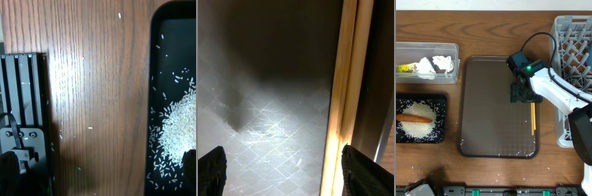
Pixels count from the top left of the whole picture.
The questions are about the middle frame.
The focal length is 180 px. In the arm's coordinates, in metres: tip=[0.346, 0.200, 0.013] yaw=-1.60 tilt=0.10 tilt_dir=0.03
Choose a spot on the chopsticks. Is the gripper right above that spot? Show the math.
Chopsticks: pixel (346, 81)
Going straight down, the gripper lands at: (280, 139)
Gap right in the image ≈ 0.036 m
Gap up in the image ≈ 0.041 m
Image right, in the arm's axes = (cos(yaw), sin(yaw)) = (cos(-1.60), sin(-1.60)) = (-0.029, -1.000)
Image up, in the arm's axes = (-sin(yaw), cos(yaw)) = (1.000, -0.029)
Move = gap right × image right + gap up × image up = 0.036 × (-0.029, -1.000) + 0.041 × (1.000, -0.029) = (0.040, -0.037) m
Goal = tip + move = (0.346, 0.200) + (0.040, -0.037) = (0.386, 0.163) m
Distance to move = √(0.040² + (-0.037)²) = 0.054 m
Lined up (within 0.02 m)? 0.054 ≥ 0.02, so no
